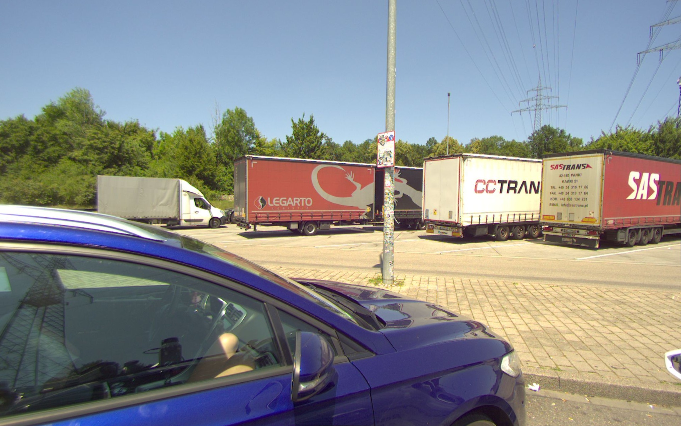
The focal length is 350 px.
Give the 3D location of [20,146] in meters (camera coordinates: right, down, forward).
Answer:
(-35.00, -7.24, 37.83)

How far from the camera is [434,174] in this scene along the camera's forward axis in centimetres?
1704

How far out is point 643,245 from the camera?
15.4 m

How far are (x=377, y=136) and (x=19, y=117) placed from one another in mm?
50229

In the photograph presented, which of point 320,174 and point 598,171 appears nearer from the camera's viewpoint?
point 598,171

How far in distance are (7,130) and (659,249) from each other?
55021 mm

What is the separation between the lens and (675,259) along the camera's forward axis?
1184 cm

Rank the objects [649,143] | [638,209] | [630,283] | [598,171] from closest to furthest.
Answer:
[630,283], [598,171], [638,209], [649,143]

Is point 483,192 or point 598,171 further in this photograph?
point 483,192

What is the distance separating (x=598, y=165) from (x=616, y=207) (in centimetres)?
241

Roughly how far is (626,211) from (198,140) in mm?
36289

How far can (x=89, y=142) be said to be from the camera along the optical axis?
36.5 meters

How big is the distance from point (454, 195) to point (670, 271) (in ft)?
25.8

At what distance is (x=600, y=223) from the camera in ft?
47.8

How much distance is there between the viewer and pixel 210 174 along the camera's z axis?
3795 cm

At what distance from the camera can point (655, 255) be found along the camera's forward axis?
41.7 ft

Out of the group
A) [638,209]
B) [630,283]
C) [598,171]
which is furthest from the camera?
[638,209]

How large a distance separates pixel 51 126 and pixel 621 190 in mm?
55857

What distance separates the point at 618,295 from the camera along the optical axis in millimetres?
5814

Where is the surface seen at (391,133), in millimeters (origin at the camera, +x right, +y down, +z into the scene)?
(882, -1435, 6363)

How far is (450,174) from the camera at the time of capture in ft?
52.9

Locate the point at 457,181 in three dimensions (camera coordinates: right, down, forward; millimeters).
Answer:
(5208, -1474, 15874)

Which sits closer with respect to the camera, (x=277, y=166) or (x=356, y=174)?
(x=277, y=166)
